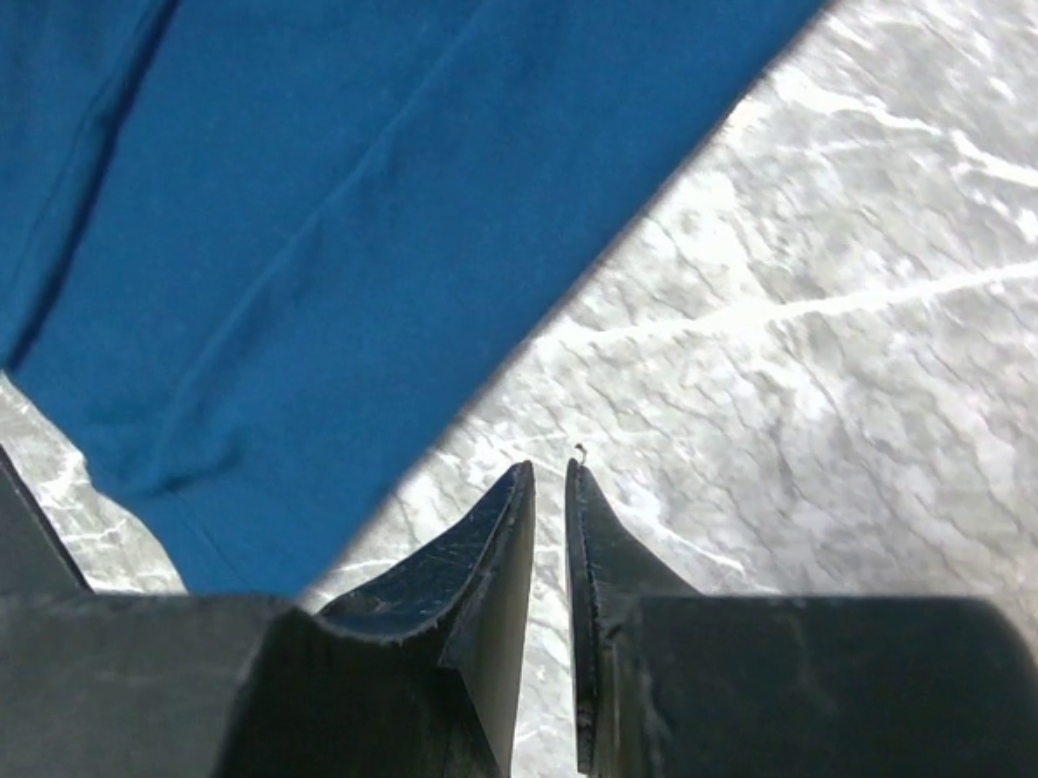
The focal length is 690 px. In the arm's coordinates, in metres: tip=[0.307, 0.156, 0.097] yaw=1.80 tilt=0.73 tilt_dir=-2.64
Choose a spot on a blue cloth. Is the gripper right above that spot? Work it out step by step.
Blue cloth: at (297, 203)
Where the gripper would land: (619, 407)
Gap right in the image ≈ -0.116 m
Gap up in the image ≈ 0.069 m
Image right, in the arm's axes = (cos(yaw), sin(yaw)) = (cos(1.80), sin(1.80)) = (-0.227, 0.974)
Image up, in the arm's axes = (-sin(yaw), cos(yaw)) = (-0.974, -0.227)
Move = gap right × image right + gap up × image up = -0.116 × (-0.227, 0.974) + 0.069 × (-0.974, -0.227) = (-0.041, -0.129) m
Target = tip + move = (0.307, 0.156) + (-0.041, -0.129) = (0.266, 0.027) m
Distance to move = √((-0.041)² + (-0.129)²) = 0.135 m
Lined up (within 0.02 m)? 0.135 ≥ 0.02, so no
